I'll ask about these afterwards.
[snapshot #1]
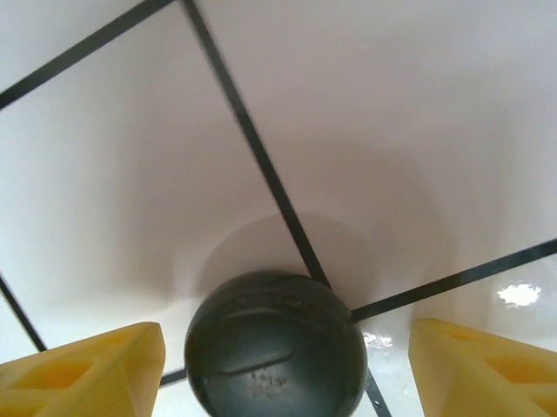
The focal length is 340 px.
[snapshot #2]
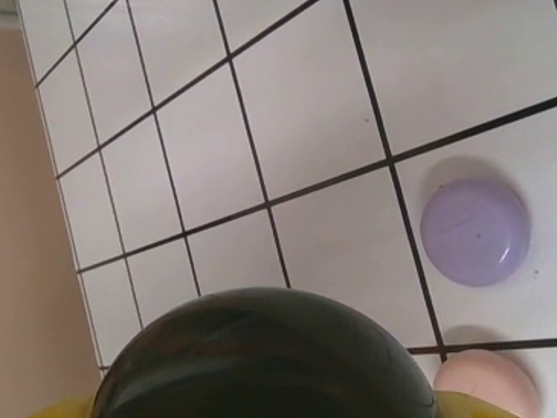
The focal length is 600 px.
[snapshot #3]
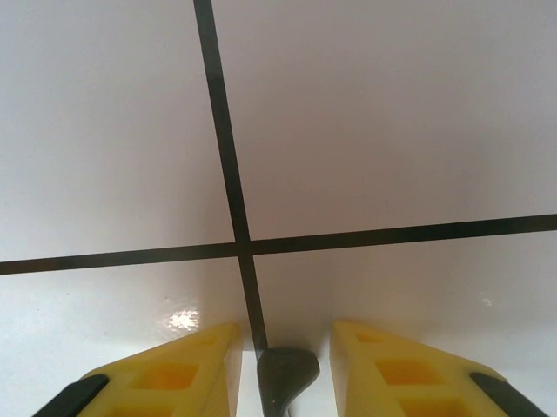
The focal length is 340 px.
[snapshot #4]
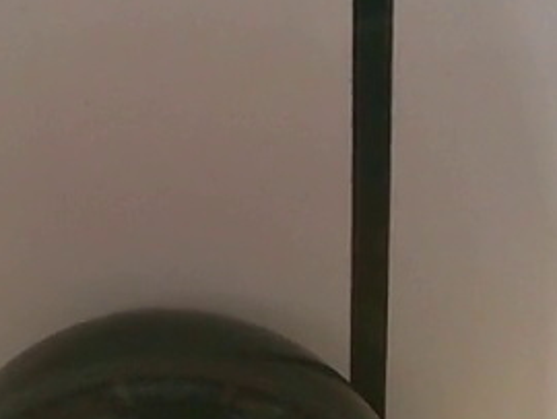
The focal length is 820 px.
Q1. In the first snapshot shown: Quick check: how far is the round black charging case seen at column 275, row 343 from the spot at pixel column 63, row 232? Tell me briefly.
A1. Estimated: 0.075 meters.

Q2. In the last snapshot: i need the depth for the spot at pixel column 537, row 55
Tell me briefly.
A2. Roughly 0.084 meters.

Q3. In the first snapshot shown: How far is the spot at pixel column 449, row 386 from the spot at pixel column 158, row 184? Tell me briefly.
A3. Roughly 0.088 meters.

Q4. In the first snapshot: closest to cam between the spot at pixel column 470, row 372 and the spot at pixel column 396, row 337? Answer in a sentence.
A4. It looks like the spot at pixel column 470, row 372 is nearer.

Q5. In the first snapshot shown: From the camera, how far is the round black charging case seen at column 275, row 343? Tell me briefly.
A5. Roughly 0.084 meters.

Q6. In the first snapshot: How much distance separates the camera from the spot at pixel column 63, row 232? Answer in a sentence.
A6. It's roughly 0.107 meters from the lens.

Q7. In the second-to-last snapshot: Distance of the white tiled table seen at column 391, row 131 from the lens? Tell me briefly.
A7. Looks like 0.076 meters.

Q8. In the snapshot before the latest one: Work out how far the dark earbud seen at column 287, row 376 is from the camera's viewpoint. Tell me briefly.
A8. 0.089 meters or so.

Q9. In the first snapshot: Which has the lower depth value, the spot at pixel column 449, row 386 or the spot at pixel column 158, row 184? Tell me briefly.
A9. the spot at pixel column 449, row 386

